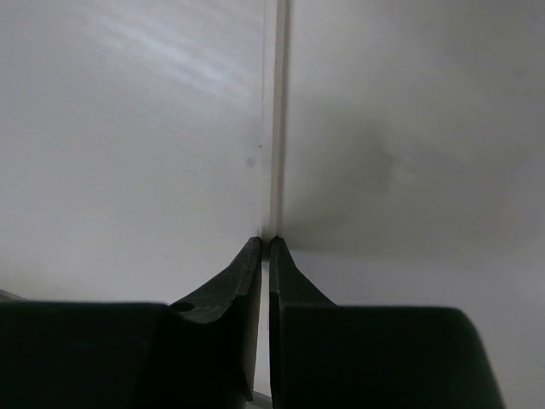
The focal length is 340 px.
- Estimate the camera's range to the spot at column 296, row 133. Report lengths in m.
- roughly 0.113 metres
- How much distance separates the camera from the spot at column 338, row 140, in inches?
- roughly 4.4 inches
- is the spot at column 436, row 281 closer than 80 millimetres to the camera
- no
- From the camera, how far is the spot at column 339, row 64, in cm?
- roughly 9.7 centimetres
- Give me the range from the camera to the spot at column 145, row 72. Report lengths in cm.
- roughly 11.0 centimetres
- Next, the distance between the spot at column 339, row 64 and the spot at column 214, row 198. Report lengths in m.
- roughly 0.073 metres
